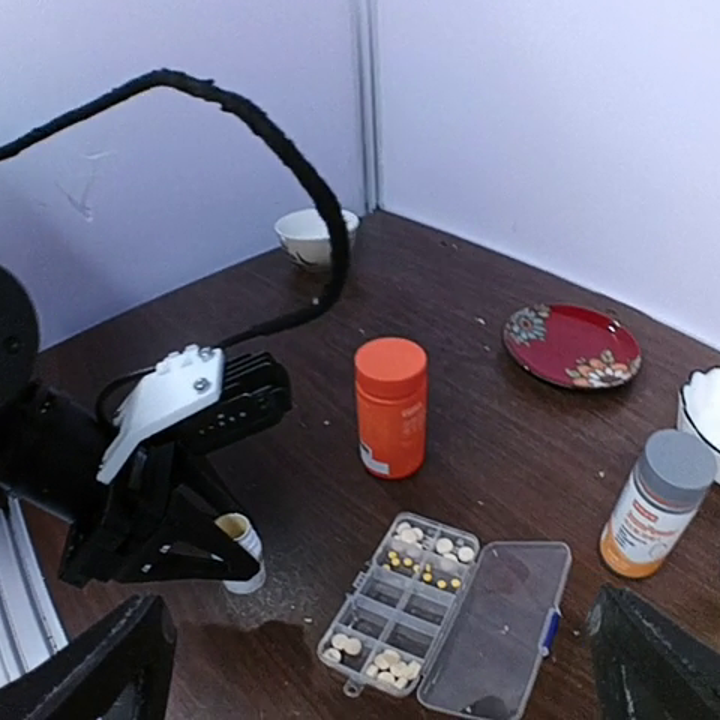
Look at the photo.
Operator: Would swinging the camera right bring the pill box at (x=477, y=633) closer to the middle of the image?
Robot: yes
Operator: Using clock directions with 12 straight ahead, is the pill box at (x=477, y=633) nearer 3 o'clock or 9 o'clock for someone behind the camera facing the same way?
Robot: 3 o'clock
